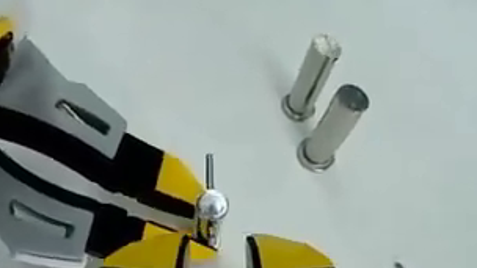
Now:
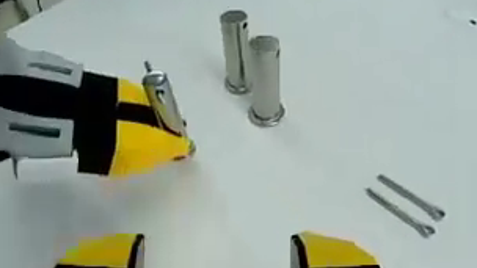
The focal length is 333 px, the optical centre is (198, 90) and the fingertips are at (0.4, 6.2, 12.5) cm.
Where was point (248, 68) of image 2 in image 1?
[319, 103]
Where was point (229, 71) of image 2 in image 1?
[295, 92]
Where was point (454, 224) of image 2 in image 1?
out of view
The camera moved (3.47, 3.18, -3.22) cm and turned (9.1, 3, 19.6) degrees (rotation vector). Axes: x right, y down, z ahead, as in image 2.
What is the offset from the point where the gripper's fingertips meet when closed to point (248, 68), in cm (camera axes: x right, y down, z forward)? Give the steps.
In image 1: (319, 103)
Lens distortion: small
Corrected for the turn = (319, 103) rotated by (-9.1, -3, -19.6) degrees = (307, 117)
Parallax in x = 307 - 248 = 59 px
Pixels from centre = 307 - 198 = 109 px
Depth = (focal length * move right - pixels from centre * move ahead) / parallax = (333 * 3.47 - 109 * (-3.22)) / 59 = (1155.51 - (-350.98)) / 59 = 1506.49 / 59 = 25.5 cm
Right of the camera = (x - centre x) * depth / focal length = (248 - 198) * 25.5 / 333 = 3.8 cm
Down from the camera = (y - centre y) * depth / focal length = (68 - 90) * 25.5 / 333 = -1.7 cm
Offset = (right, down, depth) - fingertips = (3.8, -1.7, 25.5) - (0.4, 6.2, 12.5) = (3.4, -7.9, 13.0) cm
Between the fingers? no
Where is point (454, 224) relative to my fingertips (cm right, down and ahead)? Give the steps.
In image 1: out of view, so can't triangulate
Depth ≈ 14.5 cm
Right of the camera ≈ 15.6 cm
Down from the camera ≈ 8.2 cm
Offset = (right, down, depth) - fingertips = (15.6, 8.2, 14.5) - (0.4, 6.2, 12.5) = (15.2, 2.0, 2.0) cm
Between the fingers? no
